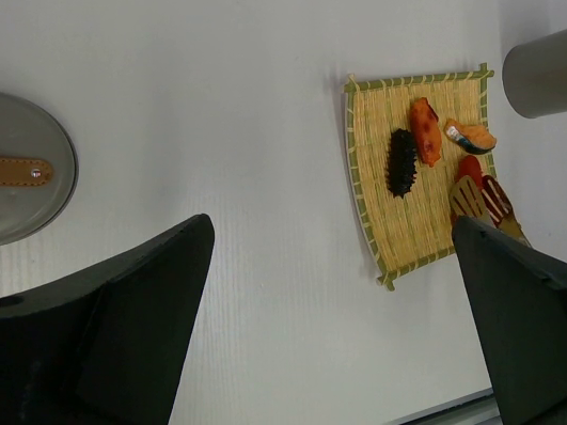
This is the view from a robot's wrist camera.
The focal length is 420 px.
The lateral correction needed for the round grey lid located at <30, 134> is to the left.
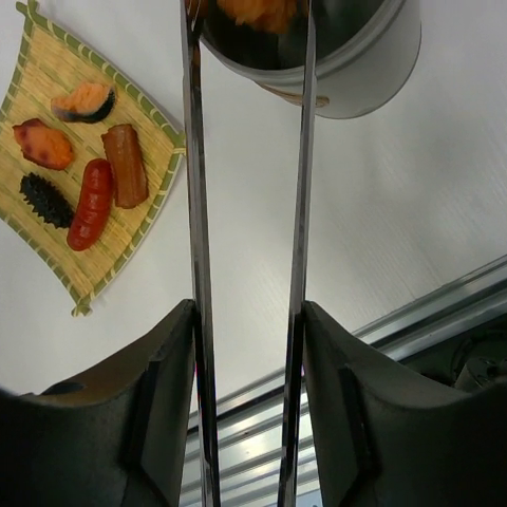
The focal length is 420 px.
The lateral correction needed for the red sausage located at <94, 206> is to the left.
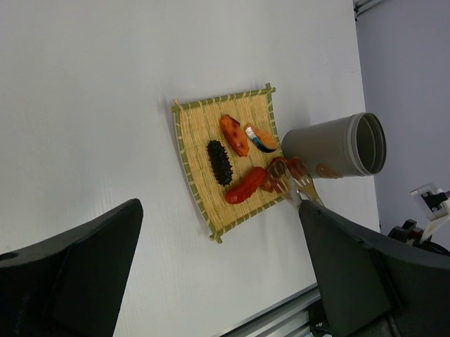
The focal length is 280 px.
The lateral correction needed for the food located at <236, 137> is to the right.
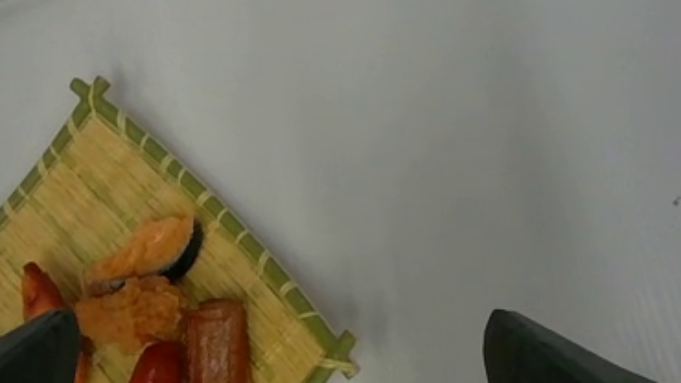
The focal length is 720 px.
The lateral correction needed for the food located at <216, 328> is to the left.
